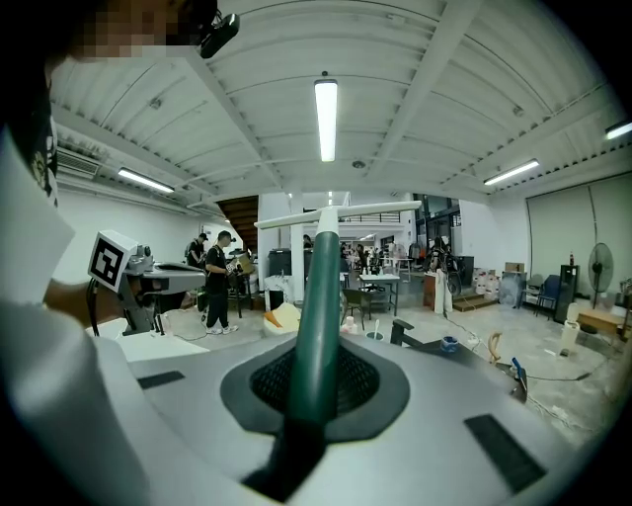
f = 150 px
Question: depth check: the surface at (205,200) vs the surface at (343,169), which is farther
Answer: the surface at (205,200)

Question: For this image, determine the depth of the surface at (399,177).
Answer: around 288 cm

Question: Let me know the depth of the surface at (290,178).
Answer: around 302 cm

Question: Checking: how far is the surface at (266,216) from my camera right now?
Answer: around 352 cm

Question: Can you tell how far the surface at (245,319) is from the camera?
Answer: around 262 cm

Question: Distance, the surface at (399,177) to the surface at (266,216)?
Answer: around 328 cm

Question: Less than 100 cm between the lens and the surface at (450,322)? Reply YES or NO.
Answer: NO

